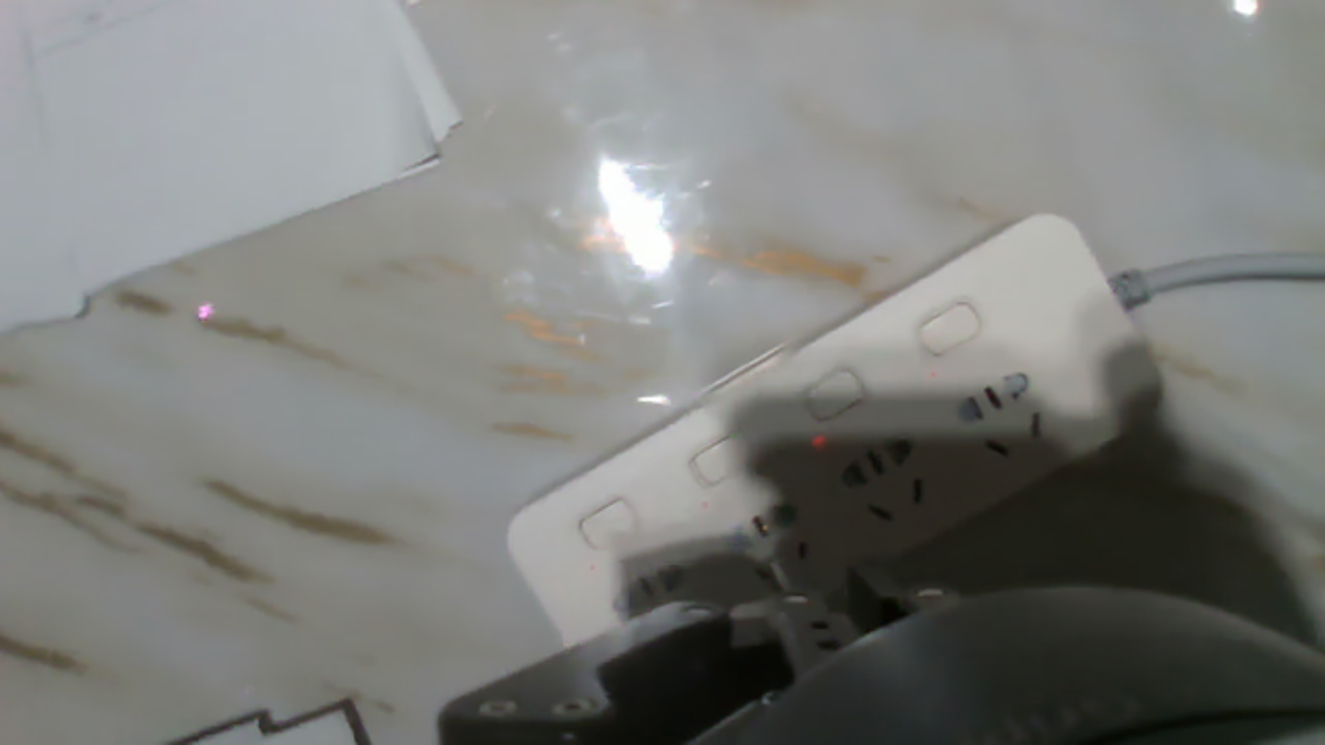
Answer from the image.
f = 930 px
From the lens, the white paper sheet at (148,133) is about 31.9cm away.
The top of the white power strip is 2.9cm above the table.
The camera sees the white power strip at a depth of 29.3cm.
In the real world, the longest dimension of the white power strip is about 20.4cm.
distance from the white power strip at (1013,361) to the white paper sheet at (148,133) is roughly 29.6cm
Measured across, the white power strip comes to 7.3cm.
